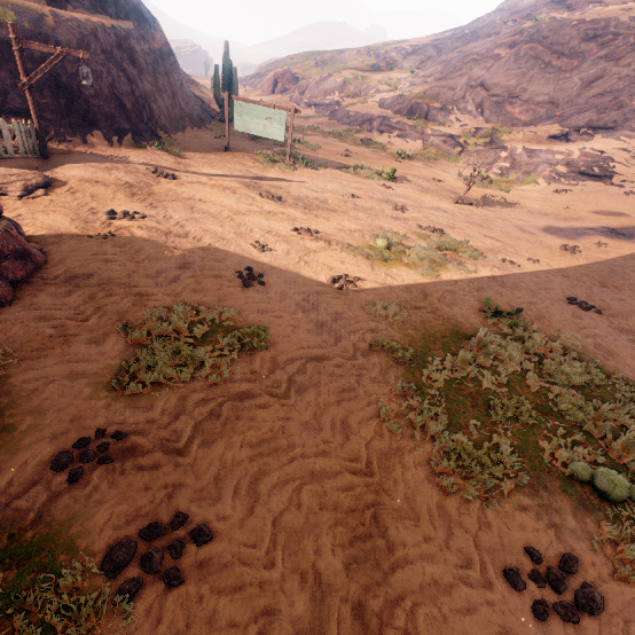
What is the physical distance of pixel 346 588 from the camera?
2.98 m

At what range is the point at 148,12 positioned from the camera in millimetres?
18074

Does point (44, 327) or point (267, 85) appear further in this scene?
point (267, 85)

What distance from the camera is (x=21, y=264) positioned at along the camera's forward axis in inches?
231

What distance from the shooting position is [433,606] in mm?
3003

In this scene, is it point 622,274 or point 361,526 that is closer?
point 361,526

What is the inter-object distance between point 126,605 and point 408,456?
2.99m

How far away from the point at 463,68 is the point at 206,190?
3077cm

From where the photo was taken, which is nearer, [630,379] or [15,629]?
[15,629]

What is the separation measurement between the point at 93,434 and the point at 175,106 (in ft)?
63.6

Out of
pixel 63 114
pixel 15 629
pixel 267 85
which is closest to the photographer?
pixel 15 629

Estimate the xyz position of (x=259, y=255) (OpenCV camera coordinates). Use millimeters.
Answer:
(-1266, -1360, 8100)

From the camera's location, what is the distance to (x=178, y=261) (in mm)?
7213

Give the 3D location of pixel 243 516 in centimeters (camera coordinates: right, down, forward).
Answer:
(-68, 184, 334)

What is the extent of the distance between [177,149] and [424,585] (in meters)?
16.1

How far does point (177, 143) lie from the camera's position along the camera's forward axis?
1585cm

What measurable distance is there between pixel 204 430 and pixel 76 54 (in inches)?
432

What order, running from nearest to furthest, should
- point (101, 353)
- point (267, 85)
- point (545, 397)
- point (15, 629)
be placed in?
1. point (15, 629)
2. point (101, 353)
3. point (545, 397)
4. point (267, 85)

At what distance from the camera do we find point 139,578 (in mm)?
2762

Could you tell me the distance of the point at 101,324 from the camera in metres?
5.25

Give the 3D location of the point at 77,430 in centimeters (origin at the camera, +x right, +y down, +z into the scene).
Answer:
(-250, 118, 379)

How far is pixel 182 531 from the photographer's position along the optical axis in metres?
3.12

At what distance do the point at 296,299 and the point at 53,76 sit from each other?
1268 cm
